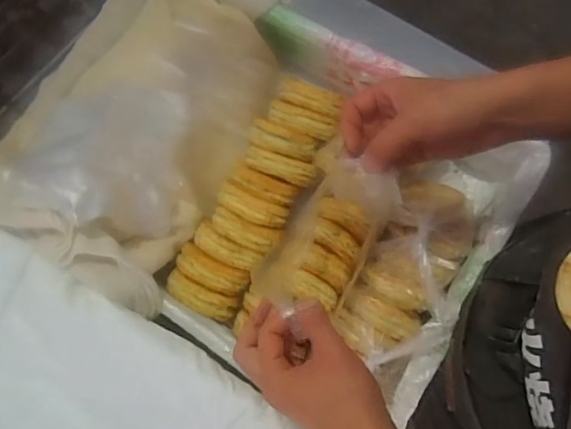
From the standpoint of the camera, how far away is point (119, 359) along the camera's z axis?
0.553 metres

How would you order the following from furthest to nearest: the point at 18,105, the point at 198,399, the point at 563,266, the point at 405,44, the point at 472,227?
the point at 18,105
the point at 405,44
the point at 472,227
the point at 198,399
the point at 563,266

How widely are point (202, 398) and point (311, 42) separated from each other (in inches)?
17.78

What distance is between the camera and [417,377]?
55.9 cm

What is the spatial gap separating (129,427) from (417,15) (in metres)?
1.525

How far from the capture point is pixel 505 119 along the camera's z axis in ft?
1.279

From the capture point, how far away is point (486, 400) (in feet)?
1.462

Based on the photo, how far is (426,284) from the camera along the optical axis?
0.580m

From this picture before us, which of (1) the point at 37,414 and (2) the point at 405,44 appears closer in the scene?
(1) the point at 37,414

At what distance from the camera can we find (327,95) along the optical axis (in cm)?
65.3

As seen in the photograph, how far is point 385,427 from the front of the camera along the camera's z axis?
40.0 centimetres

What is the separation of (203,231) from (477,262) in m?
0.337

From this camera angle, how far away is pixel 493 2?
1627 millimetres

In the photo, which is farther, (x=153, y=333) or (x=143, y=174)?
(x=143, y=174)

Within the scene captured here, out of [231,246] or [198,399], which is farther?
[231,246]

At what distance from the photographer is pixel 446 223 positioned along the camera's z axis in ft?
1.954

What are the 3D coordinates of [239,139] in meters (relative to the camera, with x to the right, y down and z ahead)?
(-0.067, -0.112, 0.724)

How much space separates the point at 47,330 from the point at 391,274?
39.7 centimetres

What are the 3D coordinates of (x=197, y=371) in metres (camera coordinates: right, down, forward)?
(-0.093, 0.163, 0.546)

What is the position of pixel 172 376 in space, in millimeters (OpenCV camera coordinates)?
(-120, 169, 548)

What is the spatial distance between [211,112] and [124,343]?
1.058 ft

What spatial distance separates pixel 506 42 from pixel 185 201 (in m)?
1.420

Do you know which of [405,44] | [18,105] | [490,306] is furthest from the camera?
[18,105]
